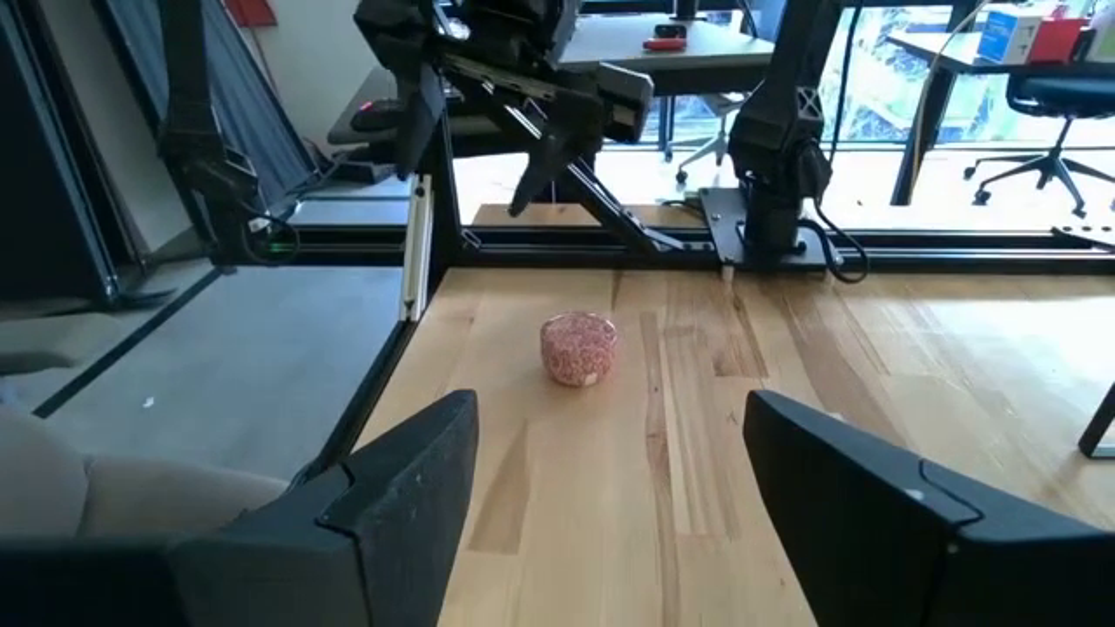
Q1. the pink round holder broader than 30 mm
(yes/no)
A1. Yes.

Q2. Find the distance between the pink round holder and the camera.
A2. Approximately 457 mm.

